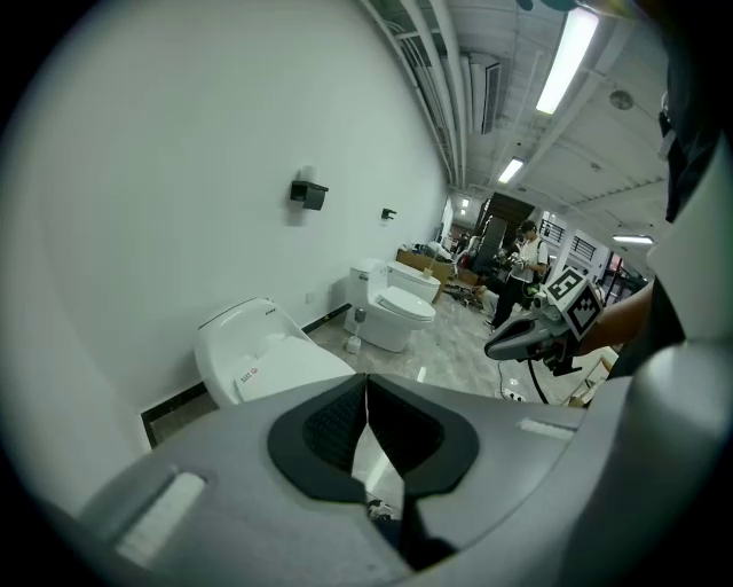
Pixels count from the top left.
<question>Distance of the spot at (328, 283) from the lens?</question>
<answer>1.41 m.</answer>
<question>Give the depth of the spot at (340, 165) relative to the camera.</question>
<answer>1.00 m.</answer>
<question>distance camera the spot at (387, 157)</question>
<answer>1.41 m.</answer>
